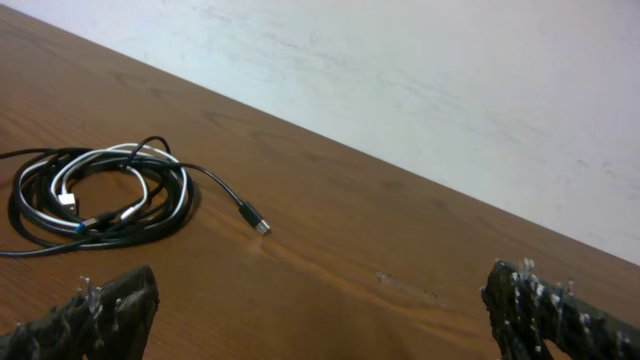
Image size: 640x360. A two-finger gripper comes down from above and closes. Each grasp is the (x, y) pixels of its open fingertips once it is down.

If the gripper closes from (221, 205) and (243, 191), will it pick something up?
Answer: Yes

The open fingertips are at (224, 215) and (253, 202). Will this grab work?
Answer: Yes

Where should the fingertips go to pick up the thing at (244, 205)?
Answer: [[223, 202], [242, 194]]

